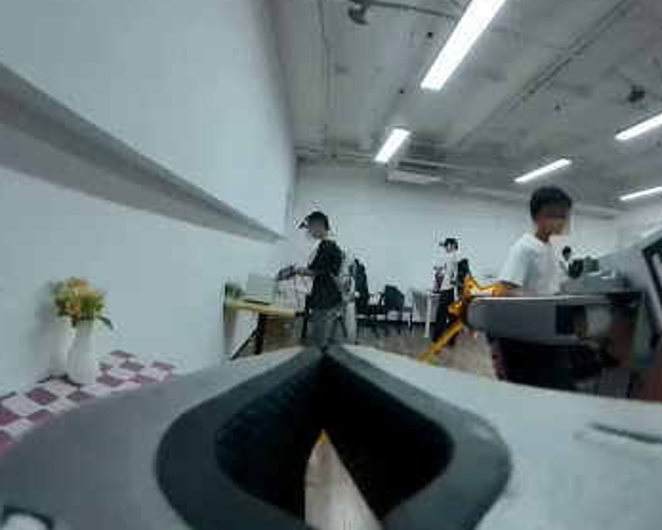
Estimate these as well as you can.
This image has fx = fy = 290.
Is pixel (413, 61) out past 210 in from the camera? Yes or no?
no
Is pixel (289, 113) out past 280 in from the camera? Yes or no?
no
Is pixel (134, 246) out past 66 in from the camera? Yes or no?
no
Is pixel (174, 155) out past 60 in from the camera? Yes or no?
no
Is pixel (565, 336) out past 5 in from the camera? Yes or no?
yes
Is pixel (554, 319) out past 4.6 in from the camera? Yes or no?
yes
